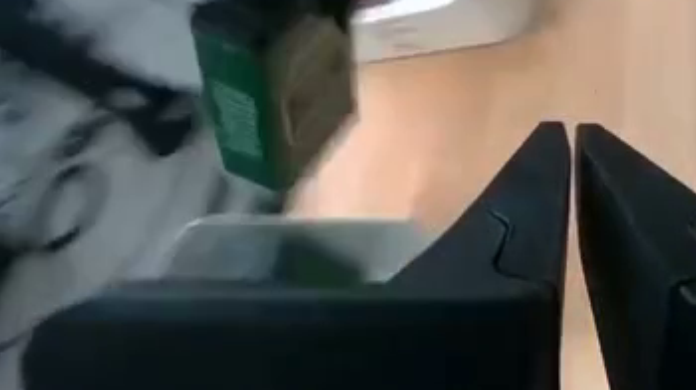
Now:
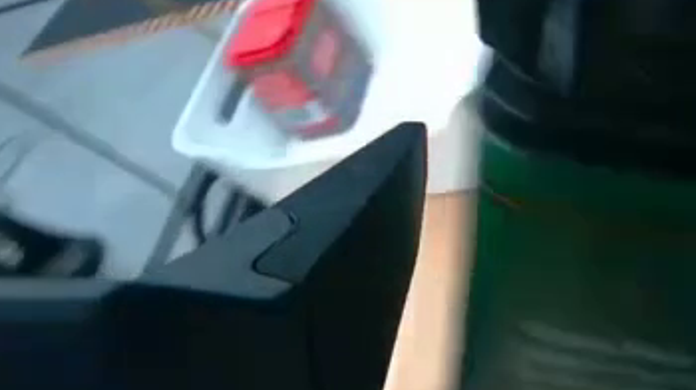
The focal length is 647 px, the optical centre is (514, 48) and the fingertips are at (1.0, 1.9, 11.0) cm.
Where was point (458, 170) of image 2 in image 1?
[464, 33]
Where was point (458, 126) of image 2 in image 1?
out of view
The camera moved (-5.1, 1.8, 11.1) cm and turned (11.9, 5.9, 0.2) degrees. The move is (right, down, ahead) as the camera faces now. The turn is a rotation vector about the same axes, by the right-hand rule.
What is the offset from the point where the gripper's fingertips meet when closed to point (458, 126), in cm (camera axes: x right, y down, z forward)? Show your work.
Same point in image 1: out of view, so can't triangulate
Estimated depth ≈ 30.8 cm
Right of the camera = (x - centre x) × depth / focal length = (458 - 514) × 30.8 / 647 = -2.7 cm
Down from the camera = (y - centre y) × depth / focal length = (126 - 48) × 30.8 / 647 = 3.7 cm
From the fingertips = (right, down, depth) - fingertips = (-2.7, 3.7, 30.8) - (1.0, 1.9, 11.0) = (-3.7, 1.8, 19.8) cm
Would the fingertips close on that exact spot? no
